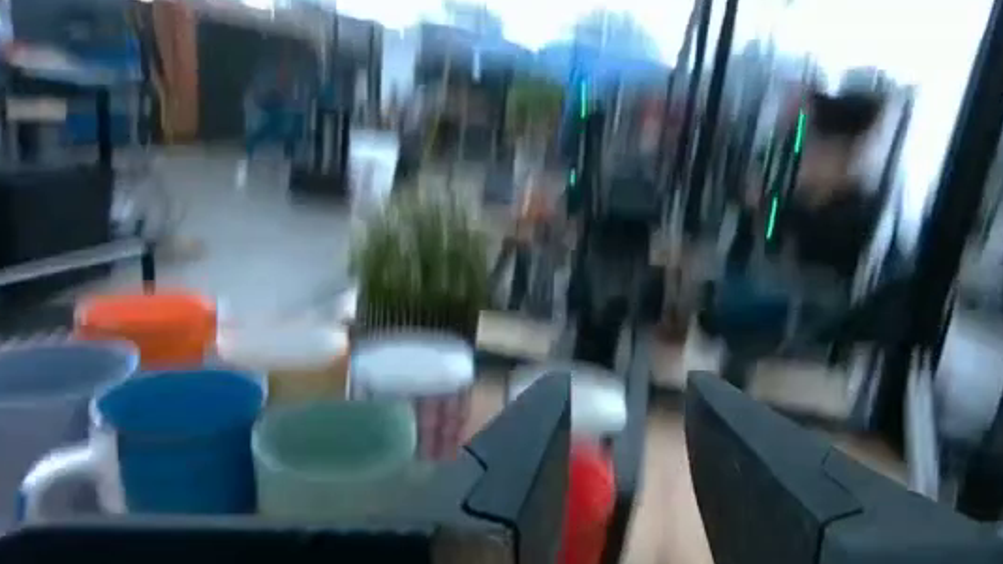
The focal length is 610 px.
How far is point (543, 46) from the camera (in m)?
3.289
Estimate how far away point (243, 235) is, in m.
3.755
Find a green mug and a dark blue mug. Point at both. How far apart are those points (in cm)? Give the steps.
Green mug: pixel (333, 448), depth: about 35.6 cm
Dark blue mug: pixel (166, 454), depth: about 31.1 cm
Gap in the image plane: about 6.9 cm
Depth gap = 35.6 - 31.1 = 4.5 cm
Straight-line distance = sqrt(gap in the image plane^2 + depth gap^2) = sqrt(6.9^2 + 4.5^2) = 8.2 cm
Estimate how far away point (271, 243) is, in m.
3.671
